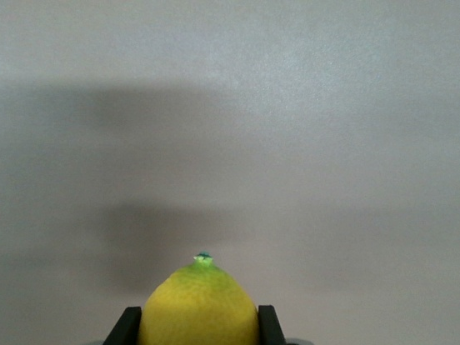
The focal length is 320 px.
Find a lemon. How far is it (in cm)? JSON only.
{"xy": [197, 337], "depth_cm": 12.5}
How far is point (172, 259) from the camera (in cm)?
28.6
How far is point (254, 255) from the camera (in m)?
0.29
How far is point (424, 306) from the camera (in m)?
0.31
